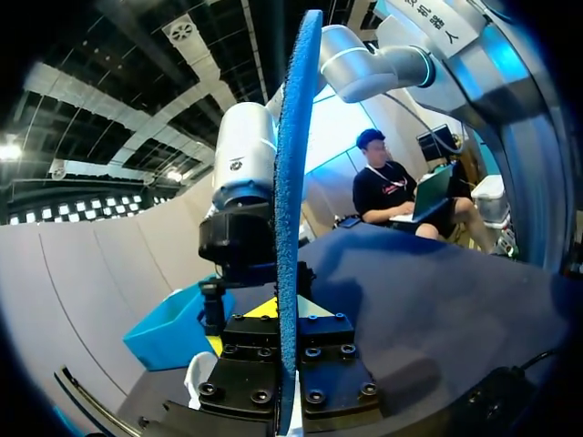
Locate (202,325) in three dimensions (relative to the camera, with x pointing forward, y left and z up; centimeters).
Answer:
(43.1, 23.6, -27.8)

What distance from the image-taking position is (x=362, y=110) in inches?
56.44

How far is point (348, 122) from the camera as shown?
155.6 cm

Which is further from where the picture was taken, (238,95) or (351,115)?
(238,95)

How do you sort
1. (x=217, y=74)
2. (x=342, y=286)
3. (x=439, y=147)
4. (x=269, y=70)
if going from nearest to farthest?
(x=342, y=286) → (x=439, y=147) → (x=217, y=74) → (x=269, y=70)

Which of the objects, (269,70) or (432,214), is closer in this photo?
(432,214)

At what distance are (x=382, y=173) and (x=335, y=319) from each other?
1388 mm

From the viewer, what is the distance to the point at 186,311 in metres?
0.404

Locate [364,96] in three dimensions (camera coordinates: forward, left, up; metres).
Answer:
(0.311, -0.154, 0.258)

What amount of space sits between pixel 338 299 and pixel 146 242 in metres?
2.481

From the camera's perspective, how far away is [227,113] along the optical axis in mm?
280

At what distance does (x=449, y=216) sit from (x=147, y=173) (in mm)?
8276

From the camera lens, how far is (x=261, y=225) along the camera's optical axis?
165 mm

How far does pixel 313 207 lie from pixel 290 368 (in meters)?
2.213

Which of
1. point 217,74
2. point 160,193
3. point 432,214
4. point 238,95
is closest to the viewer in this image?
point 432,214

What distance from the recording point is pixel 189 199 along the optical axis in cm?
245.5

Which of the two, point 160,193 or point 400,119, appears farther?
point 160,193

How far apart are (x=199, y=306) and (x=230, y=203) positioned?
0.411 metres

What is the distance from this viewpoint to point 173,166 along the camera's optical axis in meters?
6.408

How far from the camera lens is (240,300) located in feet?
2.263

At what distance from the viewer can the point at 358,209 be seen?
1.357 meters

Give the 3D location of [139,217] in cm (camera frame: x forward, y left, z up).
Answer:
(197.8, 197.4, 7.7)

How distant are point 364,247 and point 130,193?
827.9cm
